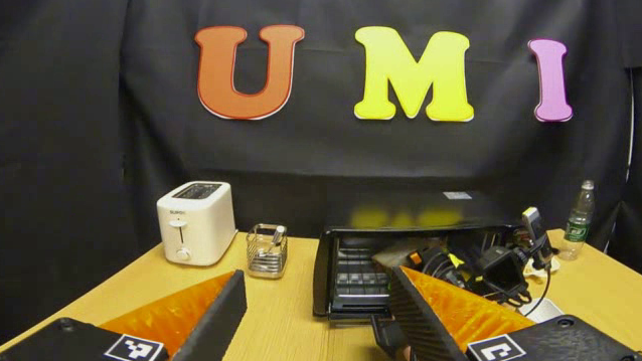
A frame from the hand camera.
the surface at (310, 103) distance to camera: 784 mm
the surface at (204, 36) camera depth: 755 mm
spatial distance the surface at (565, 74) to the surface at (310, 103): 788 mm
the surface at (486, 0) observed depth: 734 mm
the surface at (565, 74) z distance from camera: 722 mm
the surface at (482, 162) camera range: 791 mm
Euclidean the surface at (486, 0)–the surface at (410, 154): 603 mm
